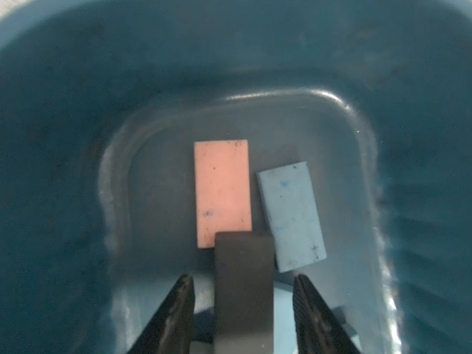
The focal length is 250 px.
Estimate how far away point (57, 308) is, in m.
0.083
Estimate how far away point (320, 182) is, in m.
0.127
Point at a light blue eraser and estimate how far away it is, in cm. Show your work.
Pixel: (292, 215)
Endpoints: (267, 222), (317, 211)
Apparent span = √((317 - 267)² + (222 - 211)²) = 51 px
Real span ≈ 2.4 cm
Depth = focal length × real span / apparent span = 250 × 2.4 / 51 = 11.8 cm
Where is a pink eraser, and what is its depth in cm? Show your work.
Pixel: (222, 194)
Endpoints: (195, 195), (250, 192)
Apparent span = √((250 - 195)² + (195 - 192)²) = 55 px
Real span ≈ 2.4 cm
Depth = focal length × real span / apparent span = 250 × 2.4 / 55 = 10.9 cm
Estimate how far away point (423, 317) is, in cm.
11.5
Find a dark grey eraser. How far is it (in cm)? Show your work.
Pixel: (244, 317)
Endpoints: (214, 295), (273, 296)
Apparent span = √((273 - 214)² + (296 - 295)²) = 59 px
Real span ≈ 2.4 cm
Depth = focal length × real span / apparent span = 250 × 2.4 / 59 = 10.2 cm
